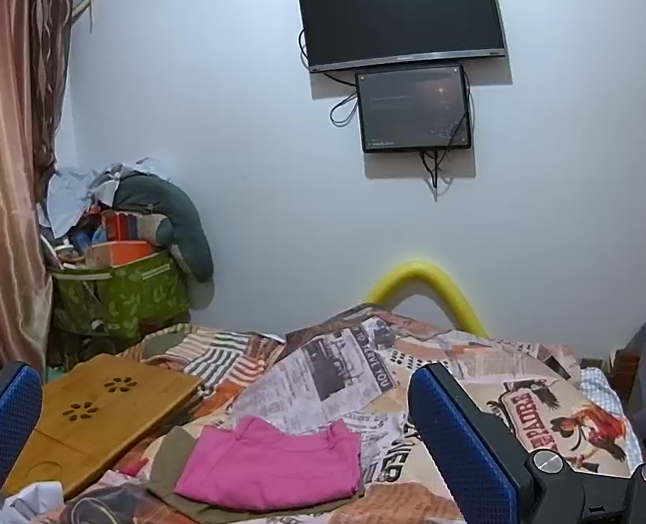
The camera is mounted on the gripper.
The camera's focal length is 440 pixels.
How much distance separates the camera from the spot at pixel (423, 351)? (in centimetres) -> ~86.4 cm
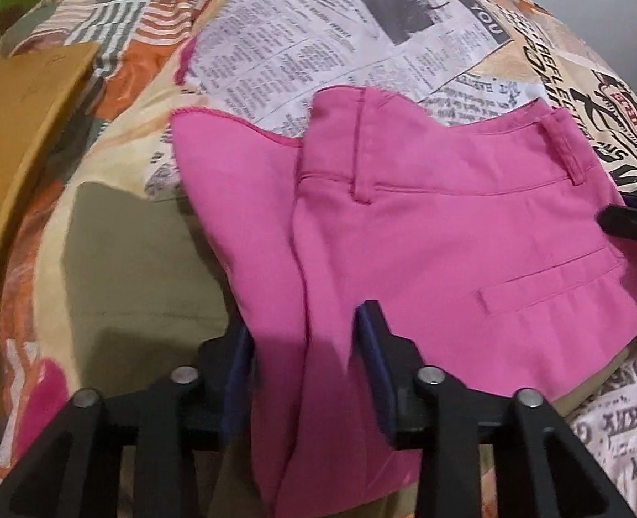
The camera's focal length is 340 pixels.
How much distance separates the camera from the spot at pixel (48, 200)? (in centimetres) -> ~22.2 cm
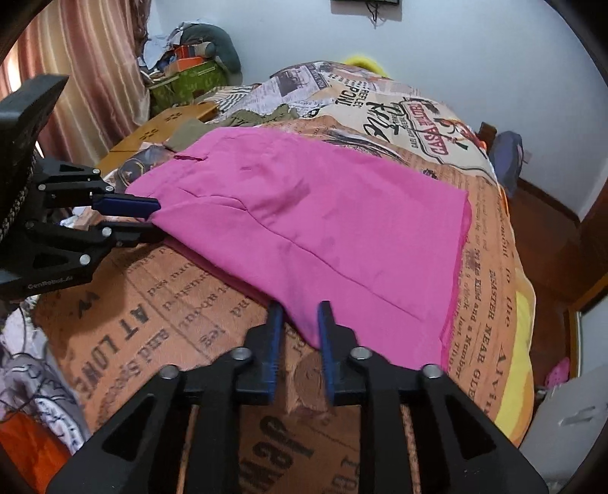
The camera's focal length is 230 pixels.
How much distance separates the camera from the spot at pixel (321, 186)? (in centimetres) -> ~22.0 cm
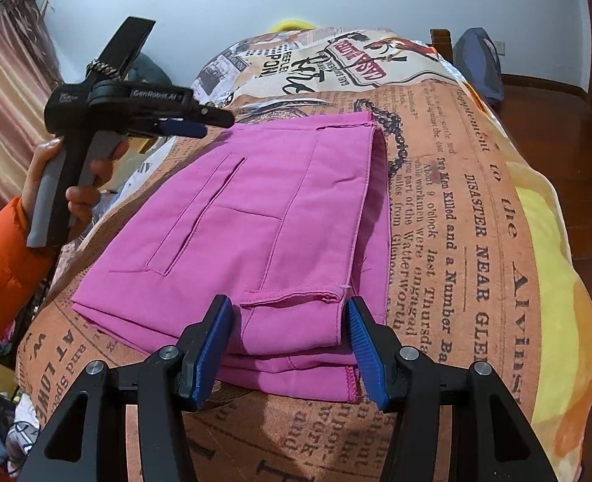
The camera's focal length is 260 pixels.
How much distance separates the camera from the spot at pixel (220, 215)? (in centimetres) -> ~15.6 cm
